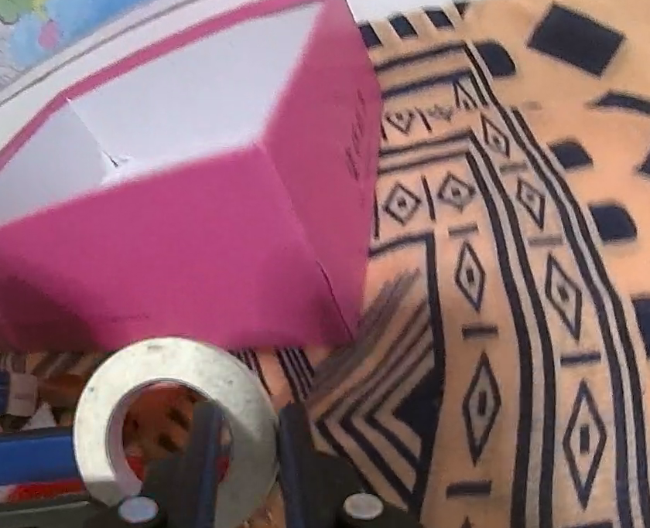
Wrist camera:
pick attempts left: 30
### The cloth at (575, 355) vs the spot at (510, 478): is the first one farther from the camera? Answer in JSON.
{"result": true}

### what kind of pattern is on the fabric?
It has dark diamonds, stripes and nested chevrons on a tan-orange background.

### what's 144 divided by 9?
16

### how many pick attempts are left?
There are 30 pick attempts left.

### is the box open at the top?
Yes, it's open.

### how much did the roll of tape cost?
The photo doesn't show a price, so I can't tell.

